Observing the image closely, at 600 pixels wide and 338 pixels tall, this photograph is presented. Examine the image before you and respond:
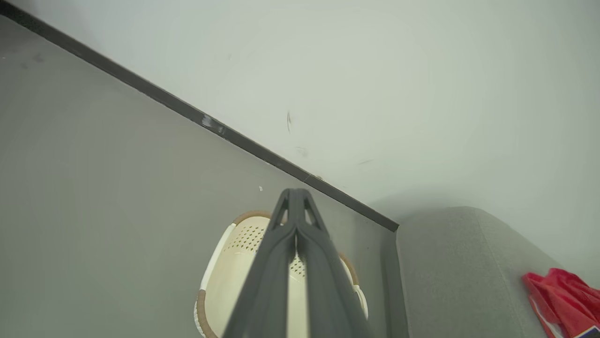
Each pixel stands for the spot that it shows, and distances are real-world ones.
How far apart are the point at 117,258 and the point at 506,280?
741mm

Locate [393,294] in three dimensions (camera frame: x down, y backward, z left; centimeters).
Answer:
(35.8, -62.4, -25.7)

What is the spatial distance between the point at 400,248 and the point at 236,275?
0.453 meters

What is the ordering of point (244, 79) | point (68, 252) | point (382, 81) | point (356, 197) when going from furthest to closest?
point (356, 197) > point (244, 79) > point (382, 81) > point (68, 252)

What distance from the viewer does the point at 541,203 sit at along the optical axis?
0.656 m

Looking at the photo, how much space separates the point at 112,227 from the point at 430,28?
2.352ft

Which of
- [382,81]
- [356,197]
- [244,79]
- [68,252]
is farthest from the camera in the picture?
[356,197]

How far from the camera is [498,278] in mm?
436

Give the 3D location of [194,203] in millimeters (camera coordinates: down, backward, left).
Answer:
(93, -543, 248)

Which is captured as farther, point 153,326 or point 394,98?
point 394,98

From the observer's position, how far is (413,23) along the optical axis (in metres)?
0.425

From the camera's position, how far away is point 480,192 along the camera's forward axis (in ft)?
2.216

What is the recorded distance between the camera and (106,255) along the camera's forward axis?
0.401m

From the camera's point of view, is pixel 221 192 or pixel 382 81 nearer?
pixel 382 81

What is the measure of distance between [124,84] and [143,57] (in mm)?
113

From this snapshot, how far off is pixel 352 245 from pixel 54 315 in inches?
26.80

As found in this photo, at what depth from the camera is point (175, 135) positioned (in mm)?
620

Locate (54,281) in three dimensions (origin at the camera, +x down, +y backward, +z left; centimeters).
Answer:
(18.9, -34.2, 39.4)

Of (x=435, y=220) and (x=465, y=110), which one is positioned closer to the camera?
(x=465, y=110)

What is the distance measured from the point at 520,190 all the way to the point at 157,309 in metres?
0.946

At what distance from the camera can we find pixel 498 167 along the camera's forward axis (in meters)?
0.604

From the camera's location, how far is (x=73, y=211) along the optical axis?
0.410m

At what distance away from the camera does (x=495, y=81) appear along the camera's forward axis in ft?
1.514
